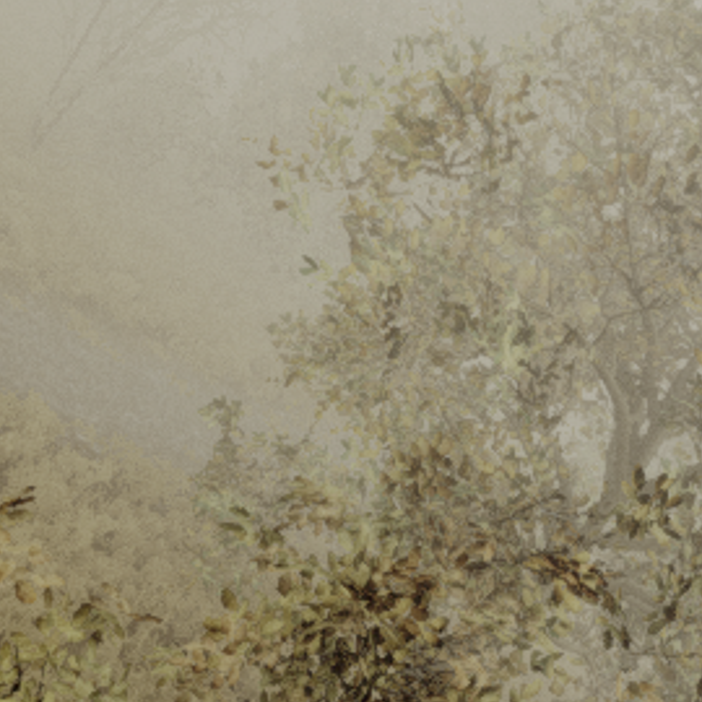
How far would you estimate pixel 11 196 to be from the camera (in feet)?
51.1

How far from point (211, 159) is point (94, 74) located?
235 inches

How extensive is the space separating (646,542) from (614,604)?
4988 mm

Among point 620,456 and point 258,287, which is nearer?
point 620,456

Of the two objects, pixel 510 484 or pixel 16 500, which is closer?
pixel 16 500

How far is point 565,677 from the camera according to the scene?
5038mm

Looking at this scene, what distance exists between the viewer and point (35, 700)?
11.8ft

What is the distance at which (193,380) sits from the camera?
1661 centimetres

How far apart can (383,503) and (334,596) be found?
4.26m

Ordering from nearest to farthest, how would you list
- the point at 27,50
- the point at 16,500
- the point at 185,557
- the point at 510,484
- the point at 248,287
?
the point at 16,500
the point at 510,484
the point at 185,557
the point at 248,287
the point at 27,50

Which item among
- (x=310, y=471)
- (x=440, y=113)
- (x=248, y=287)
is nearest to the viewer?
(x=440, y=113)

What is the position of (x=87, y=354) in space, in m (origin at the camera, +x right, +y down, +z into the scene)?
(-4.26, 0.03, 14.51)

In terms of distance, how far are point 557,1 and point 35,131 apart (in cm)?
1301

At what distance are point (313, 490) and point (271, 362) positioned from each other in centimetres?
1476

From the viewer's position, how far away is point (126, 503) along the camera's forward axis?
11920 mm

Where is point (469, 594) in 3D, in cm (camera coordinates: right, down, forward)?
(83, 163, 561)

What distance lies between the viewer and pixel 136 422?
14.1 metres

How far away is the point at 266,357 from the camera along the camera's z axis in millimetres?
19796

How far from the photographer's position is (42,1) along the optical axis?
1047 inches

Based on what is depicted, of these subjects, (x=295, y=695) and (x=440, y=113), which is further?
(x=440, y=113)

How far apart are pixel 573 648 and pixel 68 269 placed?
36.0 feet

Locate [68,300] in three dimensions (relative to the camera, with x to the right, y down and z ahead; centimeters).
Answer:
(-483, -93, 1537)

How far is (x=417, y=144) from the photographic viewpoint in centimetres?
624
